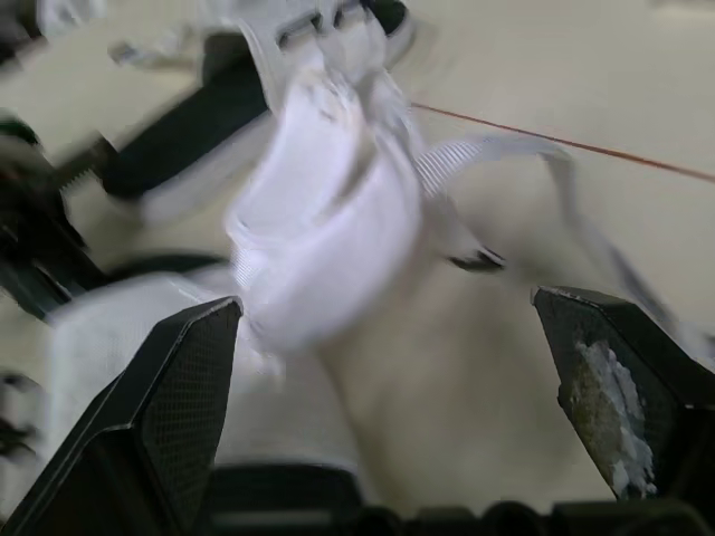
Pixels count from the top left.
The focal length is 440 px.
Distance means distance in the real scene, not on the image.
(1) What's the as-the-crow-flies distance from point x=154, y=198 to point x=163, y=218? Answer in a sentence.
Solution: Point x=163, y=218 lies at a distance from point x=154, y=198 of about 13 millimeters.
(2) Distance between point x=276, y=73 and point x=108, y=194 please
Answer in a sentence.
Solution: Going straight from point x=276, y=73 to point x=108, y=194 covers 133 millimeters.
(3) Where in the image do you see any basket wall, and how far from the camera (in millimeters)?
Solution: I don't see any basket wall in this image.
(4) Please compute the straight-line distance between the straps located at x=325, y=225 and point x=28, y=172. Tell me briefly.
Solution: Straight-line distance, the straps located at x=325, y=225 to point x=28, y=172: 163 millimeters.
